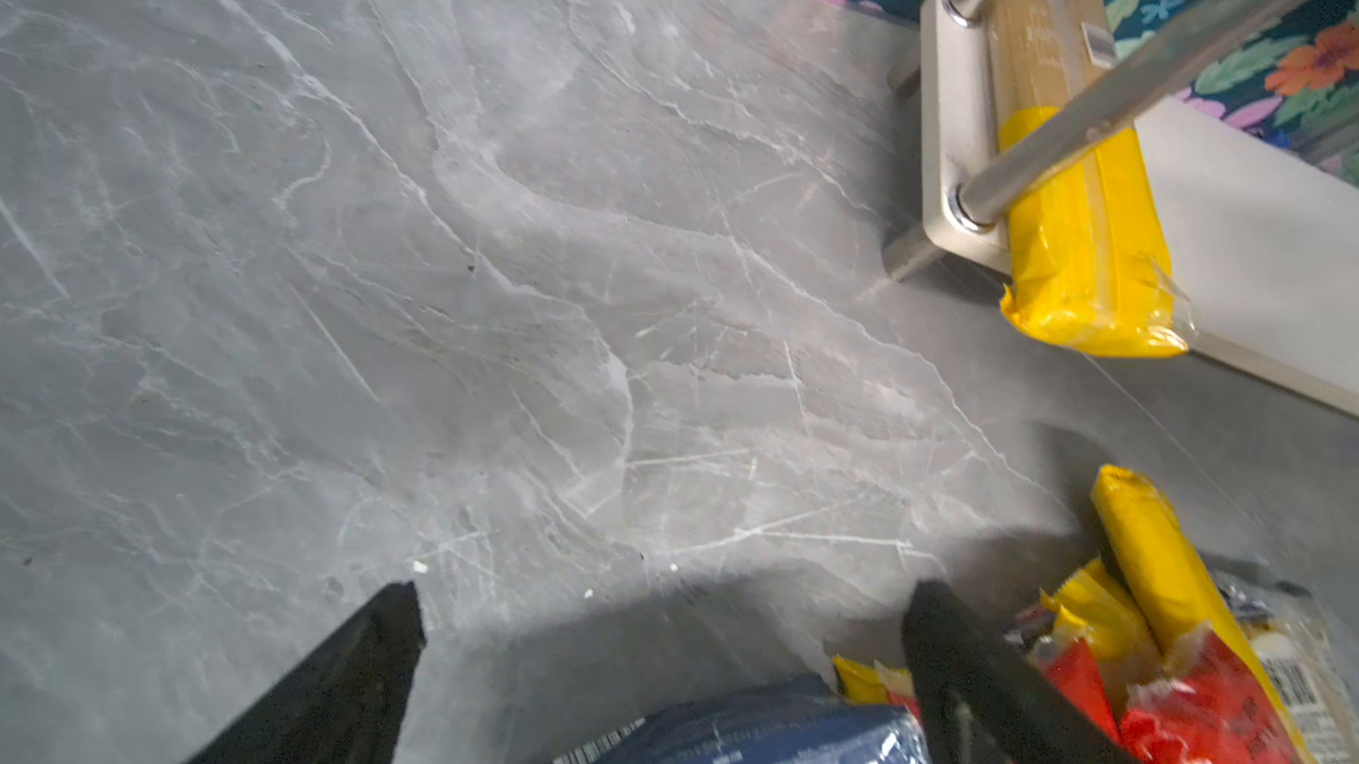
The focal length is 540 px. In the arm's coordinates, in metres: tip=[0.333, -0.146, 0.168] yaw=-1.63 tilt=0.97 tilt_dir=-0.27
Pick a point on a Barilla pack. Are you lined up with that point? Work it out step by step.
Barilla pack: pixel (746, 737)
Going straight down, the gripper lands at: (565, 601)
Offset right in the image ~ 0.055 m
Offset up in the image ~ -0.037 m
Image right, in the arm's axes = (cos(yaw), sin(yaw)) = (cos(-1.63), sin(-1.63)) = (-0.059, -0.998)
Image up, in the arm's axes = (-sin(yaw), cos(yaw)) = (0.998, -0.059)
Move = offset right * image right + offset up * image up = 0.055 * (-0.059, -0.998) + (-0.037) * (0.998, -0.059) = (-0.040, -0.053) m
Target = tip + move = (0.333, -0.146) + (-0.040, -0.053) = (0.293, -0.199) m
Distance to move = sqrt((-0.040)**2 + (-0.053)**2) = 0.066 m
Lined up (within 0.02 m)? 0.066 >= 0.02, so no
